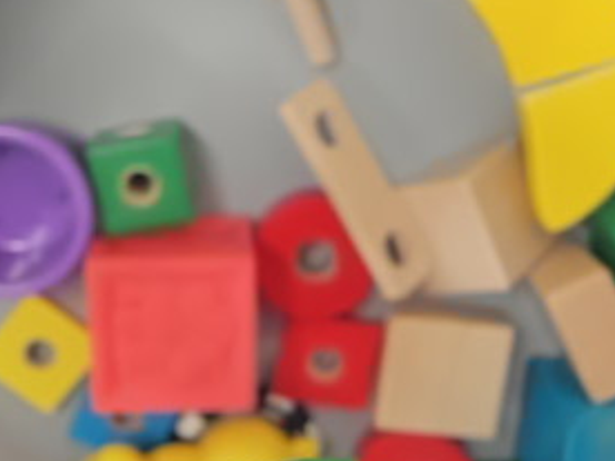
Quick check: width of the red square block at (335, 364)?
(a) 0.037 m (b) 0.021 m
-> (a) 0.037 m
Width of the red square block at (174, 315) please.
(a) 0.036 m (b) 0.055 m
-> (b) 0.055 m
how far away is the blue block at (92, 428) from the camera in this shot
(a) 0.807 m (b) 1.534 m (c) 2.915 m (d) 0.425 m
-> (d) 0.425 m
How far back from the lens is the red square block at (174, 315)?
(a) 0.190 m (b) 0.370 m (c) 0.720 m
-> (b) 0.370 m
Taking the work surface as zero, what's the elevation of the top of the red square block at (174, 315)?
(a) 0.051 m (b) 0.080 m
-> (a) 0.051 m
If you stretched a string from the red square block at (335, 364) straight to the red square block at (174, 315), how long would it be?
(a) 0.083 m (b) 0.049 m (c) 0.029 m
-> (a) 0.083 m
